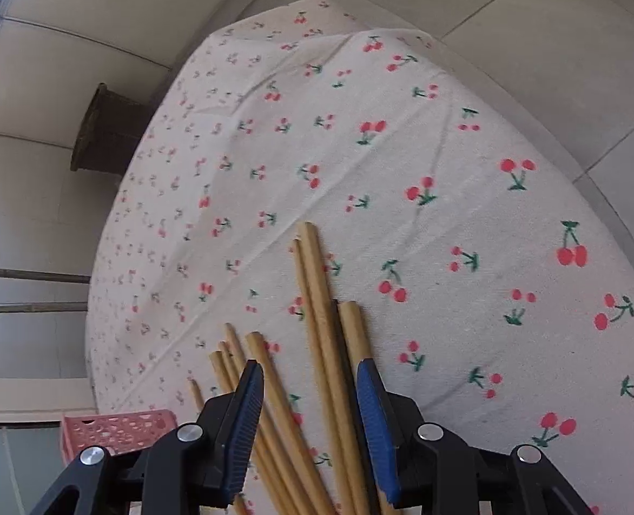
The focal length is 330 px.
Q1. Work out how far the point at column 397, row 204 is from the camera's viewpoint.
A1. Depth: 6 in.

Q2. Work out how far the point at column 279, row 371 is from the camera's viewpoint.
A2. Depth: 7 in.

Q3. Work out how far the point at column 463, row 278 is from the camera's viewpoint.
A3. Depth: 5 in.

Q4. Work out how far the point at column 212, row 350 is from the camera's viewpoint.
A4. Depth: 8 in.

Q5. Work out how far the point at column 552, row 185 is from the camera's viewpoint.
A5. Depth: 4 in.

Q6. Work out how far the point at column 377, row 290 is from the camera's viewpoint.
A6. Depth: 6 in.

